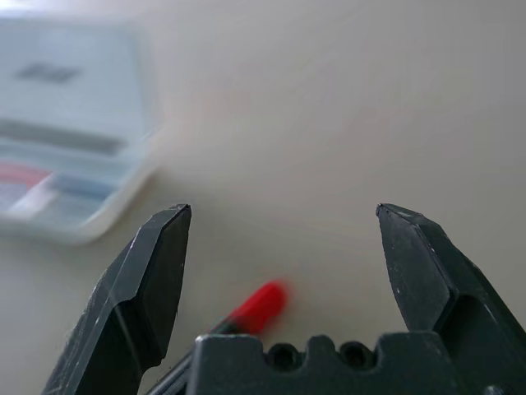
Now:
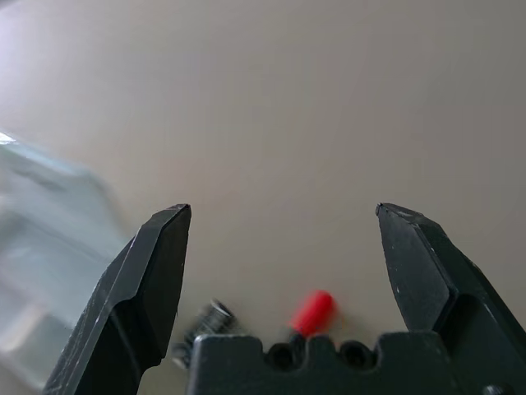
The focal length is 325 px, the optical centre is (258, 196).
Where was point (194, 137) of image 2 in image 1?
[169, 107]
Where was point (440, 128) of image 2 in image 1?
[426, 125]
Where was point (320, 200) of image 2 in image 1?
[287, 175]
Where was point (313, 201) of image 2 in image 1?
[279, 175]
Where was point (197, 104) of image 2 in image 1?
[181, 81]
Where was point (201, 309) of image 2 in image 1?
hidden
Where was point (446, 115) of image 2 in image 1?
[434, 115]
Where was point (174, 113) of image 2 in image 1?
[155, 86]
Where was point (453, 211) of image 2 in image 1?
[432, 200]
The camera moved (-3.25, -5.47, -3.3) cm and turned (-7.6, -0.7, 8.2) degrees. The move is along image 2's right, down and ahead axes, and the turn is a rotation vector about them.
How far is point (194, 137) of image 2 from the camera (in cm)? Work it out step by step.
Match in image 1: (169, 107)
Lens distortion: small
Corrected for the turn = (169, 107) rotated by (7.6, 0.7, -8.2) degrees = (154, 73)
Shift in y = 73 - 137 = -64 px
Pixels from centre = 73 - 196 = -123 px
Depth = (focal length * move down - pixels from centre * move ahead) / shift = (325 * (-5.47) - (-123) * (-3.3)) / (-64) = (-1777.75 - 405.9) / (-64) = -2183.65 / (-64) = 34.1 cm
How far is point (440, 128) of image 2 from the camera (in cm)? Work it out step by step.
Match in image 1: (426, 125)
Lens distortion: small
Corrected for the turn = (426, 125) rotated by (7.6, 0.7, -8.2) degrees = (423, 52)
Shift in y = 52 - 128 = -76 px
Pixels from centre = 52 - 196 = -144 px
Depth = (focal length * move down - pixels from centre * move ahead) / shift = (325 * (-5.47) - (-144) * (-3.3)) / (-76) = (-1777.75 - 475.2) / (-76) = -2252.95 / (-76) = 29.6 cm
